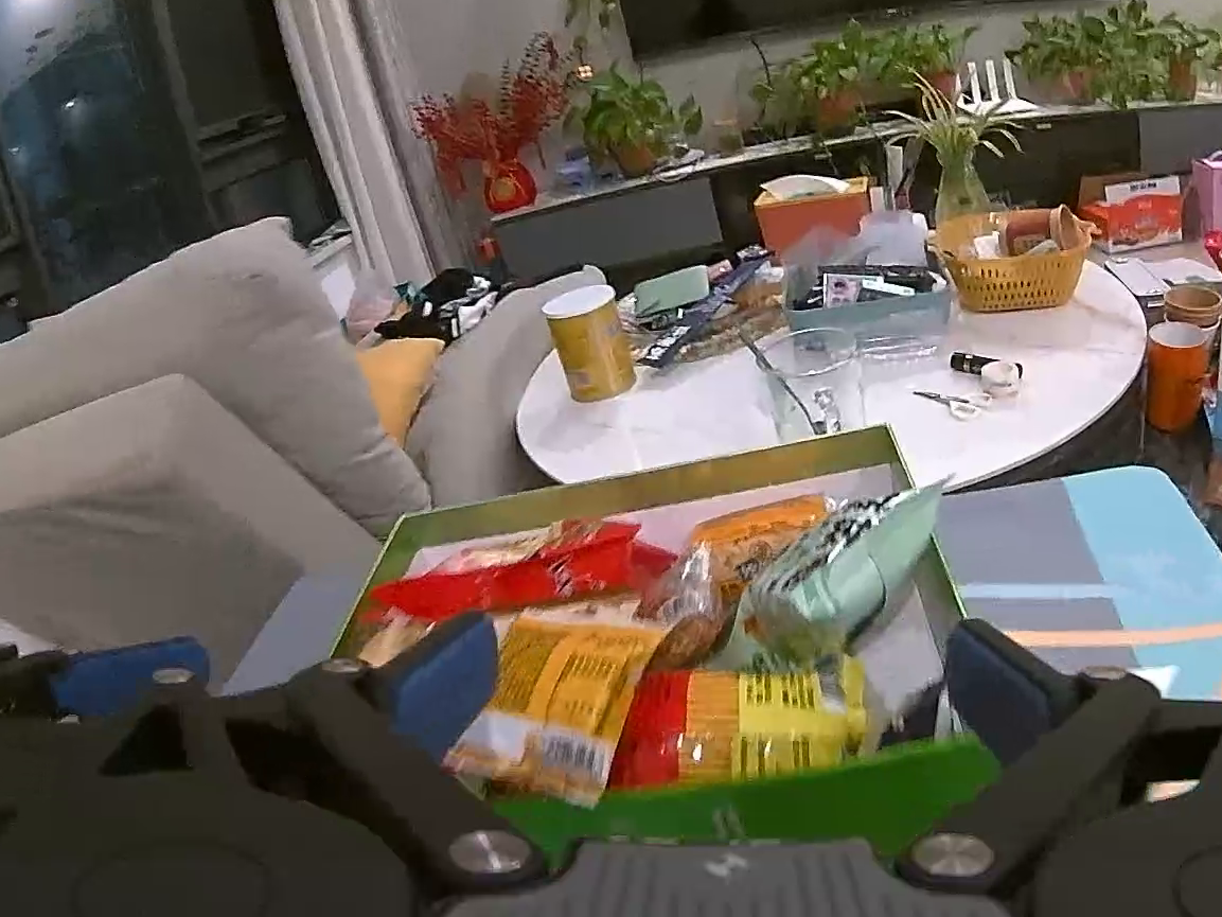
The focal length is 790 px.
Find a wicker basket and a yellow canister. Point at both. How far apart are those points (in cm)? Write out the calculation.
Wicker basket: pixel (1044, 279), depth: about 82.6 cm
Yellow canister: pixel (585, 322), depth: about 86.4 cm
Offset across the image: about 51.8 cm
Depth offset = 86.4 - 82.6 = 3.8 cm
Distance = sqrt(offset across the image^2 + depth offset^2) = sqrt(51.8^2 + 3.8^2) = 51.9 cm
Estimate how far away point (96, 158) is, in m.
1.238
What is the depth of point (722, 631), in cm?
32.1
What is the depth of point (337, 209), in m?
2.141
